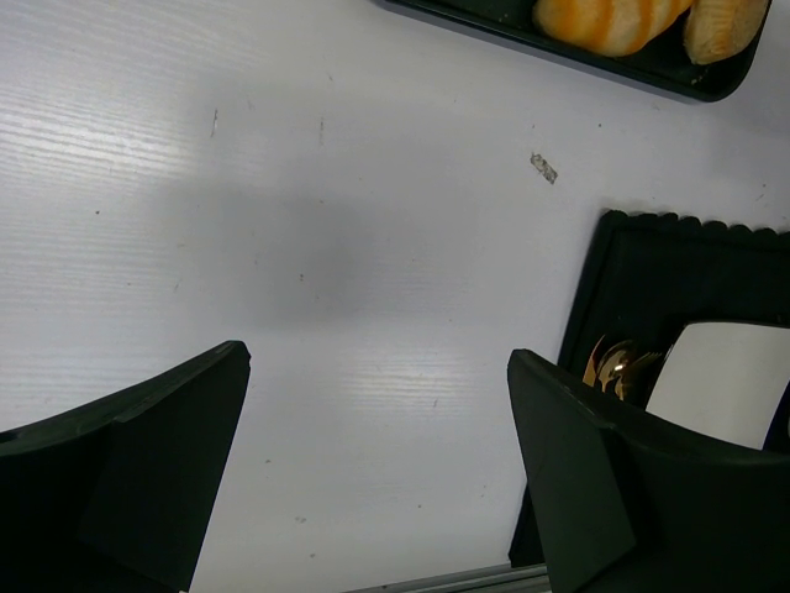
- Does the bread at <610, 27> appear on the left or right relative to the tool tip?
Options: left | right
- right
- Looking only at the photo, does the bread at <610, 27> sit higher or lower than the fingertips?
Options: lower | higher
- higher
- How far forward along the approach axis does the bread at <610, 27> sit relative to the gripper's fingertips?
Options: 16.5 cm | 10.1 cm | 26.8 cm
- 26.8 cm
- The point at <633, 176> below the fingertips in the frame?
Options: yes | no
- no
